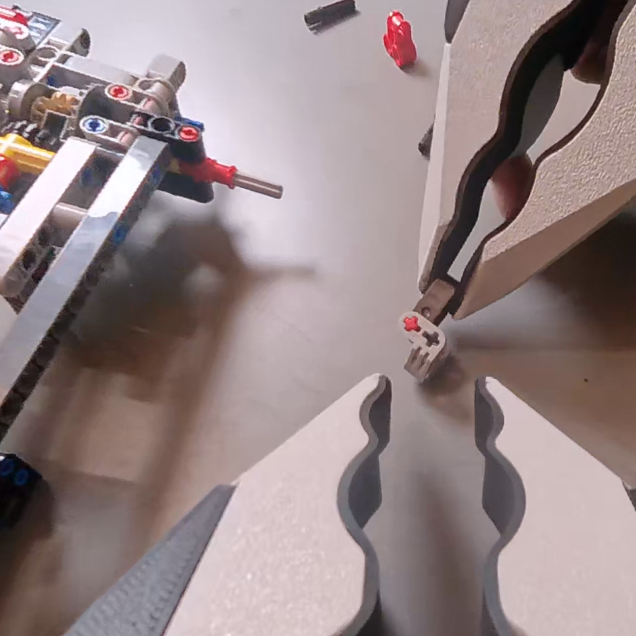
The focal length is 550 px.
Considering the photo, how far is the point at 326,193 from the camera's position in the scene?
222 mm

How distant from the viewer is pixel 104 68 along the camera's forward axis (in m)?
0.220

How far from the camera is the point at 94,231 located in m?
0.169

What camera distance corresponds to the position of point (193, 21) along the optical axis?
0.292 meters

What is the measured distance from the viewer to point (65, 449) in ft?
0.592

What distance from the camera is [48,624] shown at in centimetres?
15.1

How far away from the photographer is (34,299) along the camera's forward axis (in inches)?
6.14

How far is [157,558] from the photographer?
0.082 metres

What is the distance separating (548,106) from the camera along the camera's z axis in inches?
7.31
